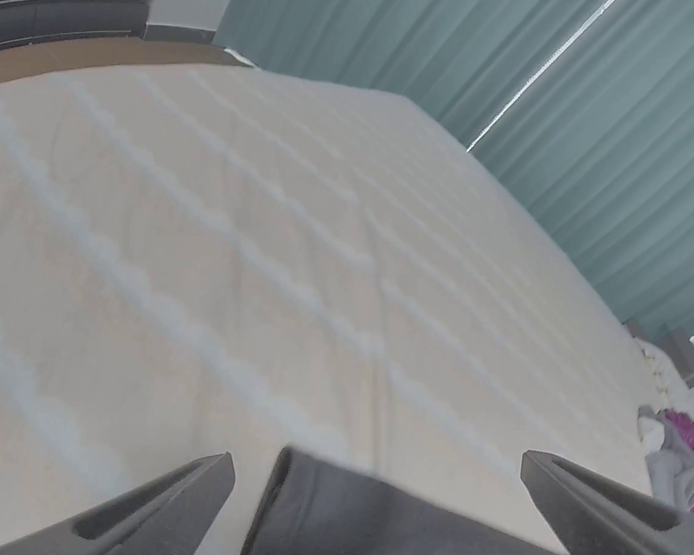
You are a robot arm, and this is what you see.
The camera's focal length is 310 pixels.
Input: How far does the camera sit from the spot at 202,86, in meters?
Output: roughly 0.335 meters
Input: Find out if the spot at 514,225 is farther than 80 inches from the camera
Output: no
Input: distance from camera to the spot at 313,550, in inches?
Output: roughly 4.5 inches
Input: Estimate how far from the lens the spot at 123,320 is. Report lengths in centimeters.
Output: roughly 14.2 centimeters
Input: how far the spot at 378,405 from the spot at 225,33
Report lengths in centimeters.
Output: roughly 244.3 centimeters
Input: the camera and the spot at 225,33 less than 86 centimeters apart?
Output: no
